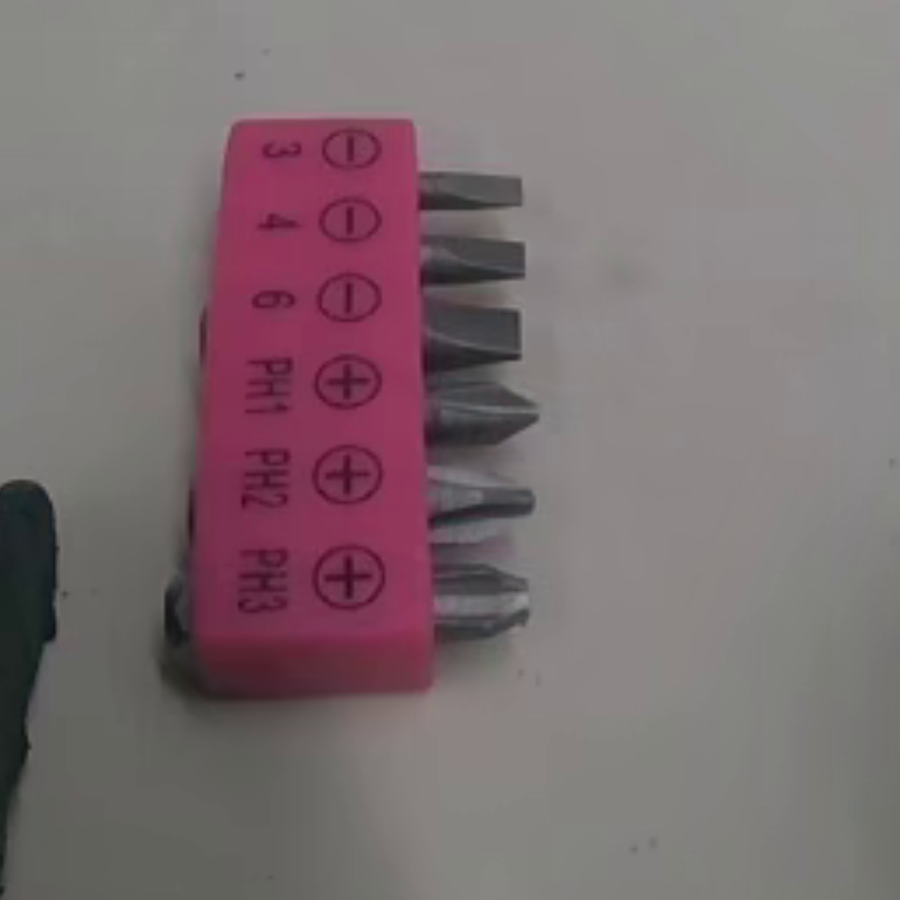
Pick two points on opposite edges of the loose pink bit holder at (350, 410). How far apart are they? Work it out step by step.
Real size ≈ 2.4 cm
Endpoints: (202, 405), (535, 417)
Size in the image = √((535 − 202)² + (417 − 405)²) = 333 px
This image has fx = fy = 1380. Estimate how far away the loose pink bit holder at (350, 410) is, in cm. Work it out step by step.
Distance = focal length × real size / size in the image = 1380 × 2.4 / 333 = 9.9 cm
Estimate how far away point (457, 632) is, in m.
0.093
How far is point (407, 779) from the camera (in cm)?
8.8
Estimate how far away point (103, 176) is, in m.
0.118
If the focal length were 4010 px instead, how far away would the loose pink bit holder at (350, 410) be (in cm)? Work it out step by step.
Distance = focal length × real size / size in the image = 4010 × 2.4 / 333 = 28.9 cm
